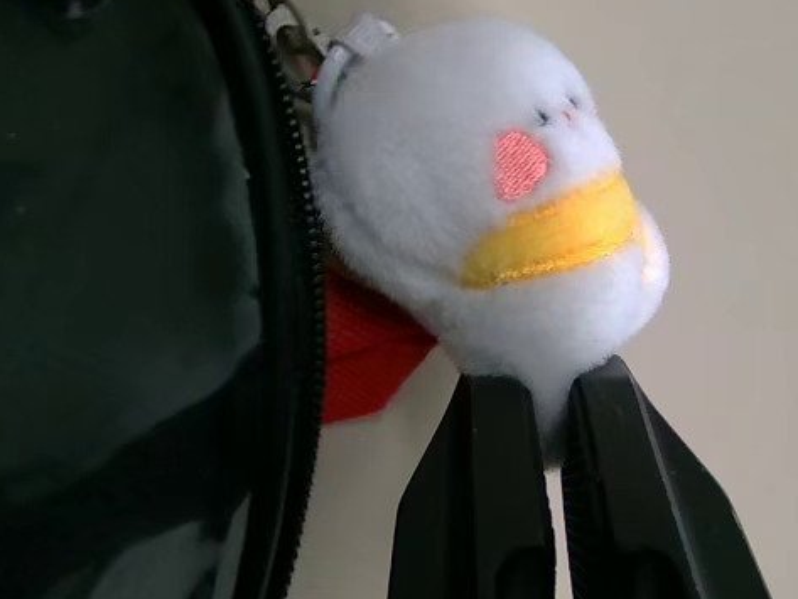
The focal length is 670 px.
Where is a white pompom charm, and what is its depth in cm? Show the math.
Pixel: (488, 225)
Opposite edges: (335, 46), (634, 334)
Span in pixels = sqrt((634 - 335)^2 + (334 - 46)^2) = 415 px
Real span ≈ 5.5 cm
Distance = focal length * real span / span in pixels = 670 * 5.5 / 415 = 8.9 cm
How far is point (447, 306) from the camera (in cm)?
8.4
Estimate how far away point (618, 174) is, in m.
0.085
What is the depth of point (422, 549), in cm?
6.5
